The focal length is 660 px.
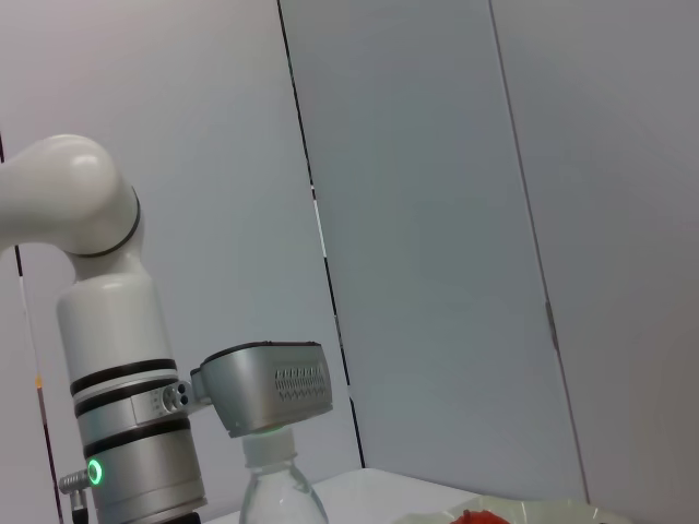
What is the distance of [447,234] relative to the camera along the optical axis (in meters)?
0.77

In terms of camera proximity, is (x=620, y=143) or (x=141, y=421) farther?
(x=620, y=143)

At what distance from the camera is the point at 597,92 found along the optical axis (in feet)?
1.91

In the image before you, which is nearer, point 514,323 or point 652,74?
point 652,74

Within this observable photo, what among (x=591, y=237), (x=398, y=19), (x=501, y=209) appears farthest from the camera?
(x=398, y=19)

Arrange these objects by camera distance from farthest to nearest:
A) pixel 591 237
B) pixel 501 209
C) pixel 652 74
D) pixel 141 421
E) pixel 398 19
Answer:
pixel 398 19 → pixel 501 209 → pixel 591 237 → pixel 652 74 → pixel 141 421

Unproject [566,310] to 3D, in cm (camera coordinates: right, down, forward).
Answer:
(20.2, 4.5, 64.0)

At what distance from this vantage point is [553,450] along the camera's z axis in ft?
2.23

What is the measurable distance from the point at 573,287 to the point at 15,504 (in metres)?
0.67

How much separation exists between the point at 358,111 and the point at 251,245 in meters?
0.24

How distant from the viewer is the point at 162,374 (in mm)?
374

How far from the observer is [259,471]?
1.343 feet

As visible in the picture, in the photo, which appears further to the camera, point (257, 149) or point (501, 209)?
point (257, 149)

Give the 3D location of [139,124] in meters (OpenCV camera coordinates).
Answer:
(-0.295, -0.189, 0.905)

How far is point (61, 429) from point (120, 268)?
1.668ft

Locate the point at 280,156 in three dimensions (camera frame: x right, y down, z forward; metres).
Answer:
(-0.115, -0.161, 0.992)

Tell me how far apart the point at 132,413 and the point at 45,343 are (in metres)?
0.53

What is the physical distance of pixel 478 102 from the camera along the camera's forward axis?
0.70m

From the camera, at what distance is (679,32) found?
0.51m

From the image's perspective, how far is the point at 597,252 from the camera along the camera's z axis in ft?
1.97

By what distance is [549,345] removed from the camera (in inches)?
26.11

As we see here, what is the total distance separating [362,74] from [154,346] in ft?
1.90

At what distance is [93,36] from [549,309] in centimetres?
68.9
